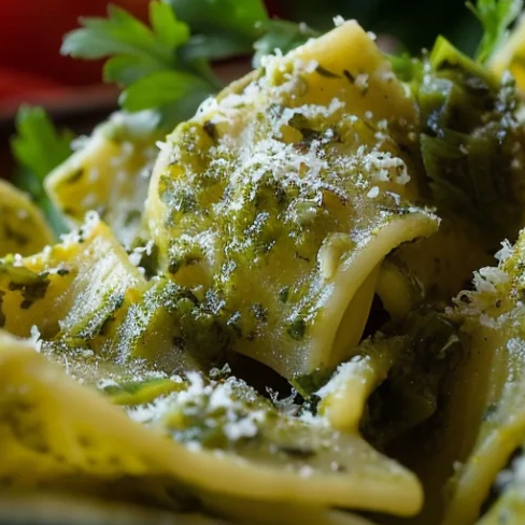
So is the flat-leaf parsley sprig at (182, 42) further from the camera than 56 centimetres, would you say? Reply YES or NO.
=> NO
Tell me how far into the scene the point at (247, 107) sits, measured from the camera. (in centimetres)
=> 26.8
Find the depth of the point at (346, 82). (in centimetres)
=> 26.9
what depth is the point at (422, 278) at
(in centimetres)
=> 26.2
